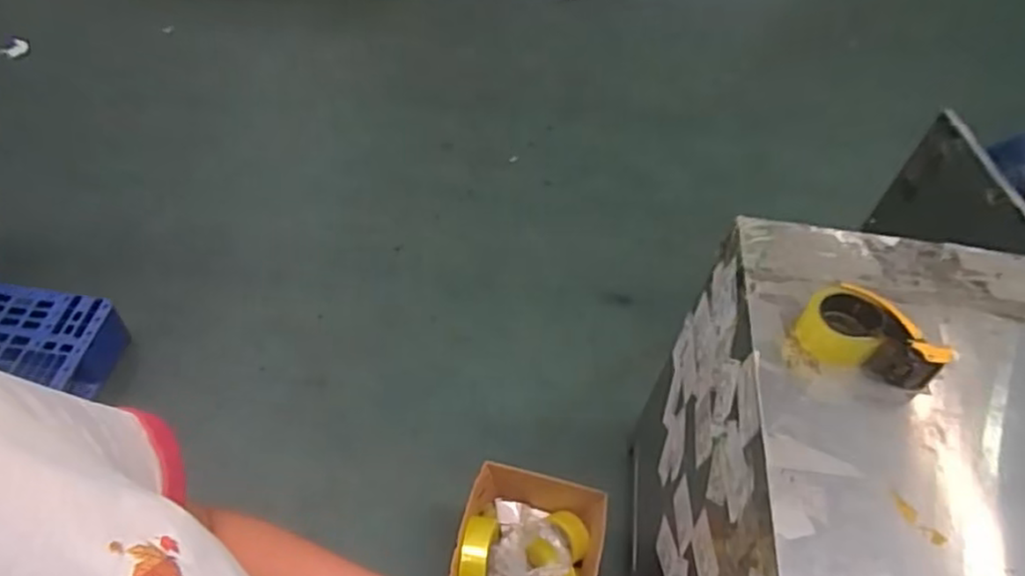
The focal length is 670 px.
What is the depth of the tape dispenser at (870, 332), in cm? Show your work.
Opposite edges: (801, 309), (937, 376)
True size ~ 21.5 cm
Size in pixels = sqrt((937 - 801)**2 + (376 - 309)**2) = 152 px
Distance from the camera = focal length * true size / size in pixels = 670 * 21.5 / 152 = 94.8 cm
